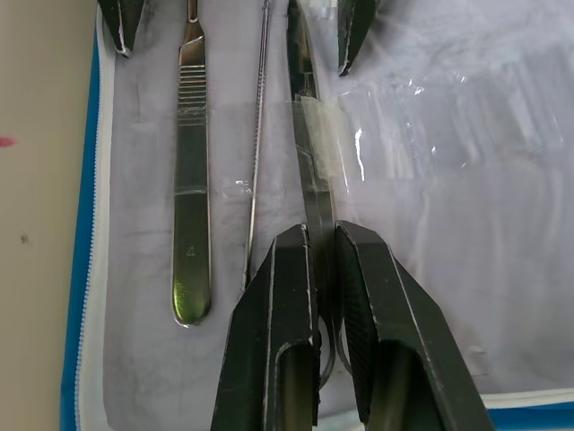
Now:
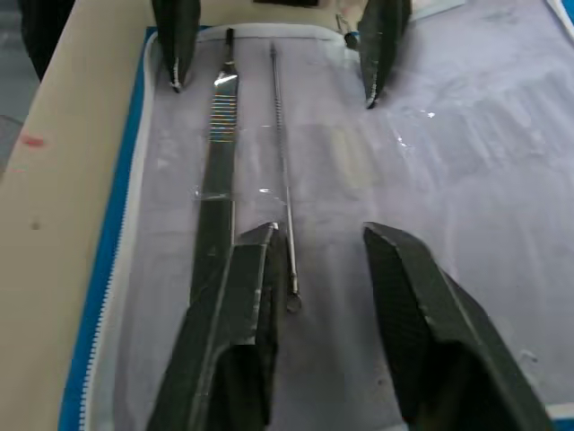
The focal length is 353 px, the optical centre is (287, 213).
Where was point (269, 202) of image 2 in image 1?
[242, 194]
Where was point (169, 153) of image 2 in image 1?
[135, 141]
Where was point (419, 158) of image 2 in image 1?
[400, 141]
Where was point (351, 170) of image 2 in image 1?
[328, 154]
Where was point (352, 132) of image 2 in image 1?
[333, 107]
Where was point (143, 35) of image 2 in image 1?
out of view
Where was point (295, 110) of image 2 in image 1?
[271, 81]
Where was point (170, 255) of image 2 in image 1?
[145, 256]
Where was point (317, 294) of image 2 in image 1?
hidden
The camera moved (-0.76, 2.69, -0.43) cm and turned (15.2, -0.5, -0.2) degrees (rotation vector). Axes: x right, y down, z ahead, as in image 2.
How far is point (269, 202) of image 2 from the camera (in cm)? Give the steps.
In image 1: (242, 194)
Lens distortion: small
Without the rotation = (242, 194) rotated by (-15.2, 0.5, 0.2) degrees = (244, 289)
Disparity in y = 289 - 202 = 87 px
Pixels from centre = 289 - 213 = 76 px
Depth = (focal length · move down - pixels from centre · move ahead) / disparity = (353 · 2.69 - 76 · (-0.43)) / 87 = (949.57 - (-32.68)) / 87 = 982.25 / 87 = 11.3 cm
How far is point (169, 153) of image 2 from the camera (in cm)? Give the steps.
In image 1: (135, 141)
Lens distortion: small
Without the rotation = (135, 141) rotated by (-15.2, 0.5, 0.2) degrees = (141, 235)
Disparity in y = 235 - 153 = 82 px
Pixels from centre = 235 - 213 = 22 px
Depth = (focal length · move down - pixels from centre · move ahead) / disparity = (353 · 2.69 - 22 · (-0.43)) / 82 = (949.57 - (-9.46)) / 82 = 959.03 / 82 = 11.7 cm
